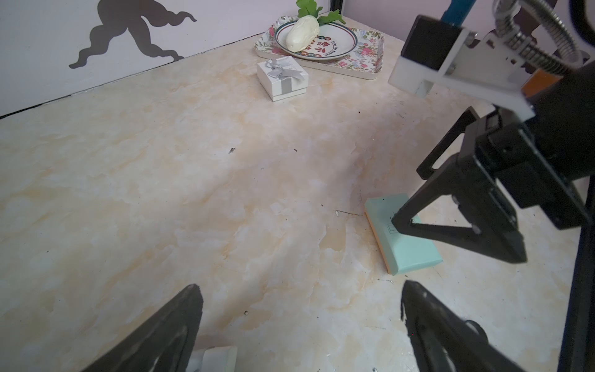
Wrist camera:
[request] How far across, left or right, is the grey ribbon from the jaws? Measure in centimeters.
[reply] Left by 2.9 cm
[request] How far away from the viewer does the grey ribbon sit? Measure in centimeters.
[reply] 37.6 cm
[request] how far is the grey ribbon off the gripper line vertically in the hand cam
Measure in centimeters.
[reply] Up by 7.4 cm
